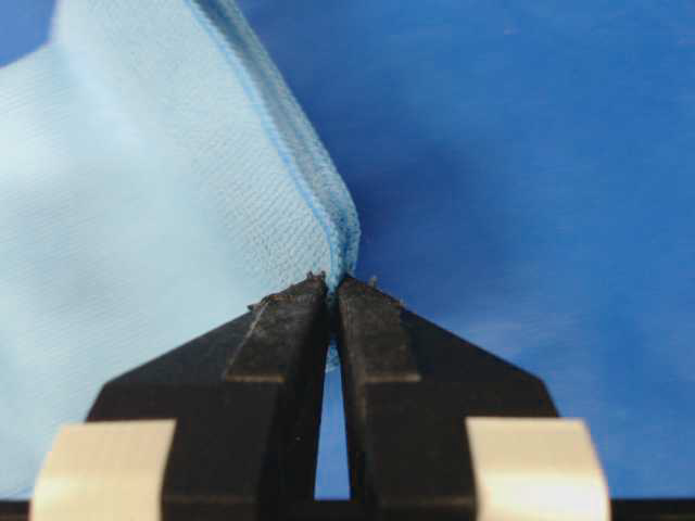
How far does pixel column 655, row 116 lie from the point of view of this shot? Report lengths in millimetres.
254
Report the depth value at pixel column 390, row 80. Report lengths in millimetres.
250
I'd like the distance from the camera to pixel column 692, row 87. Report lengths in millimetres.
257
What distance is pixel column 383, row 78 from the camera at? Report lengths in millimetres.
250
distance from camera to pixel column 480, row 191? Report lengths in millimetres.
244
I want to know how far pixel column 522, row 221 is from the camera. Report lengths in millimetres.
242
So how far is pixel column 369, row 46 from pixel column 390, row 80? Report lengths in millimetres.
15
